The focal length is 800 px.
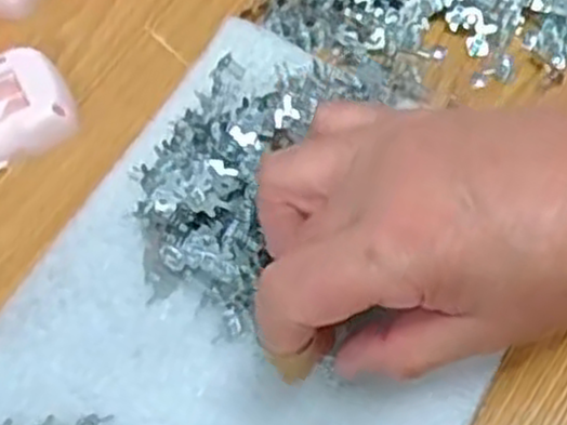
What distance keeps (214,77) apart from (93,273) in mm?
106

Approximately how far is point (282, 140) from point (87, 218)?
0.094m

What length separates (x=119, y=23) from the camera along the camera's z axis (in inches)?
16.81

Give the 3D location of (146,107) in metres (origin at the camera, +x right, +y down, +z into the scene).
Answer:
(-0.063, -0.047, 0.392)

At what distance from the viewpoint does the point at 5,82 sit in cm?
39.7

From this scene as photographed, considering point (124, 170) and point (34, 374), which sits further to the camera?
point (124, 170)

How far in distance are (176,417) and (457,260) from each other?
135 mm

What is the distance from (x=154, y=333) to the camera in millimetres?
322

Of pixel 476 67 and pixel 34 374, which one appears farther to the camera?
pixel 476 67

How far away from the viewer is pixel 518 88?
37.7 centimetres

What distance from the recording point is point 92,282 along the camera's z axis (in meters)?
0.337

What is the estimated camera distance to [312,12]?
1.318ft

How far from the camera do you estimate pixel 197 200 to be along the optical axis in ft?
1.071

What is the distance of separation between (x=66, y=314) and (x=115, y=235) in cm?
3.9

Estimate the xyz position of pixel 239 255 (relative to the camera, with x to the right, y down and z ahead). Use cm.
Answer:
(-1.7, 1.8, 31.6)

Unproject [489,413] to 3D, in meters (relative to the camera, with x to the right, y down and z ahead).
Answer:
(0.078, 0.076, 0.292)

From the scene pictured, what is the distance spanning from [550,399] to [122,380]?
16.5 cm

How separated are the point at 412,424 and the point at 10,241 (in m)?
0.194

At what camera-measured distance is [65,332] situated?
32.6 cm

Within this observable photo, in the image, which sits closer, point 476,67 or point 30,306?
point 30,306

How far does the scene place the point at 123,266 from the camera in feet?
1.110
